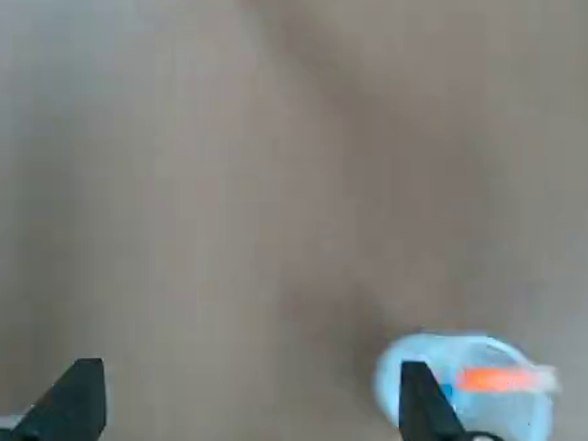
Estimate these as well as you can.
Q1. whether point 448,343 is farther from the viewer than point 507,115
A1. No.

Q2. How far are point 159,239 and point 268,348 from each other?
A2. 130 mm.

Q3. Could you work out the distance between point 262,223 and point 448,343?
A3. 179 mm.

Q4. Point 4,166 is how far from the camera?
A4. 431 mm.

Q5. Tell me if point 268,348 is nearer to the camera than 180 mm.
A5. No.

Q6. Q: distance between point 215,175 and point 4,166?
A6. 185 mm.

